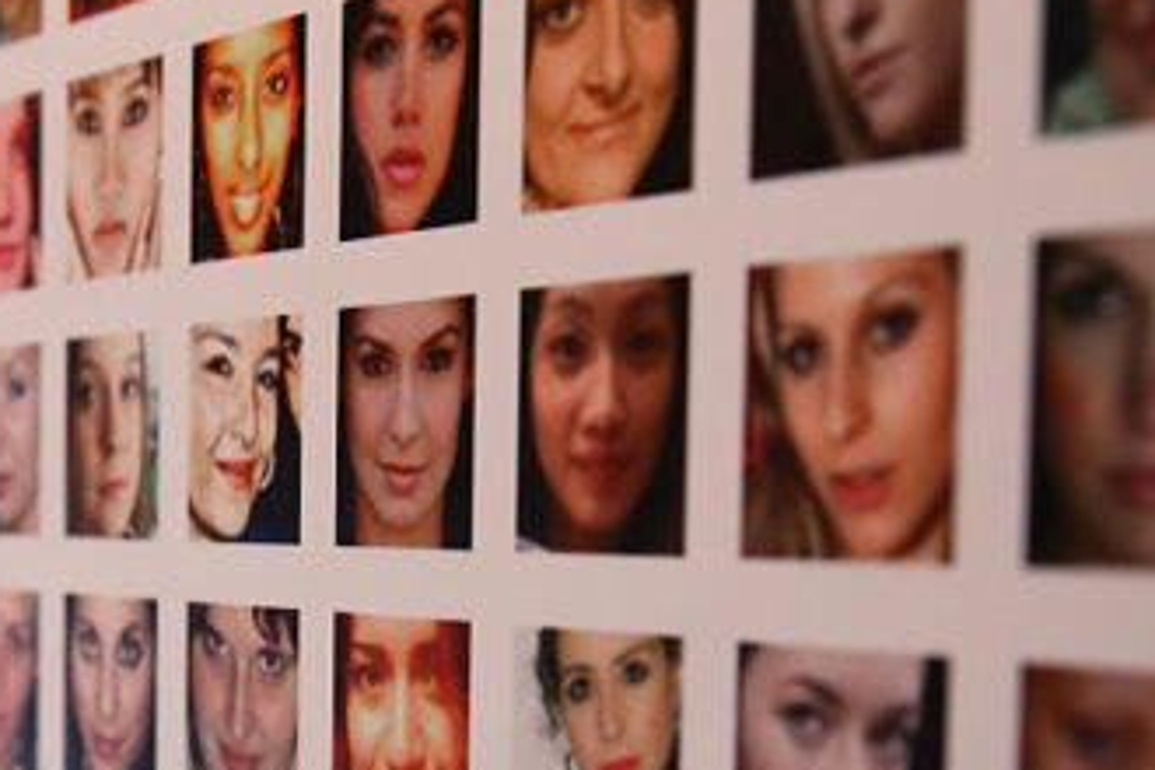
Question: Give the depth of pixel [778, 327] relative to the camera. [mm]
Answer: 250mm

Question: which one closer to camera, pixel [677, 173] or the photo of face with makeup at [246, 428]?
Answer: pixel [677, 173]

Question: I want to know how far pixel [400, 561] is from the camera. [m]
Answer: 0.301m

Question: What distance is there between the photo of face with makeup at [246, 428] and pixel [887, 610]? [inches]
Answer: 4.8in

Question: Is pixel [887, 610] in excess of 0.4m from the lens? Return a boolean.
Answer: false

